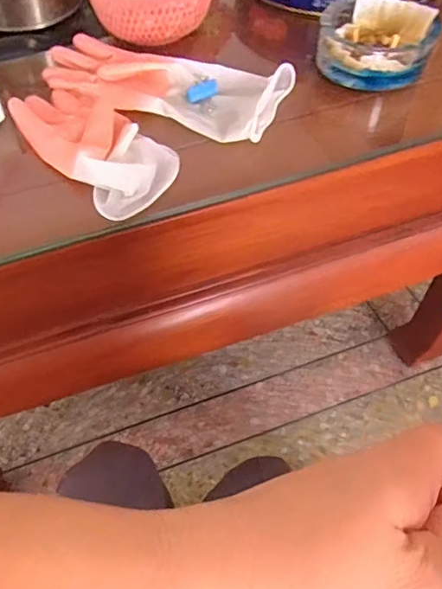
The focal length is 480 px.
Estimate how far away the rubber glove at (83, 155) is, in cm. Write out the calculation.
Edge pixels: (13, 97), (139, 213)
Real size ≈ 17.7 cm
Size in pixels = √((139 − 13)² + (213 − 97)²) = 171 px
Depth = focal length × real size ÷ size in pixels = 480 × 17.7 ÷ 171 = 49.7 cm
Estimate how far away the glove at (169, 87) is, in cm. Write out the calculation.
Edge pixels: (43, 72), (280, 104)
Real size ≈ 27.1 cm
Size in pixels = √((280 − 43)² + (104 − 72)²) = 239 px
Depth = focal length × real size ÷ size in pixels = 480 × 27.1 ÷ 239 = 54.4 cm
